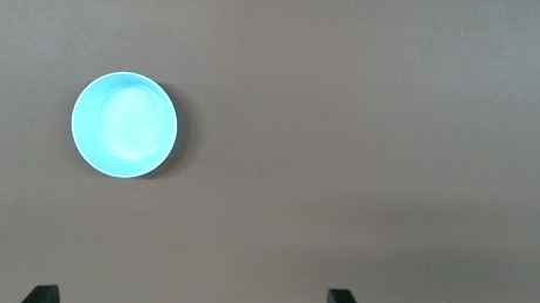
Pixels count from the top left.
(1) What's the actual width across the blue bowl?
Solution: about 12.0 cm
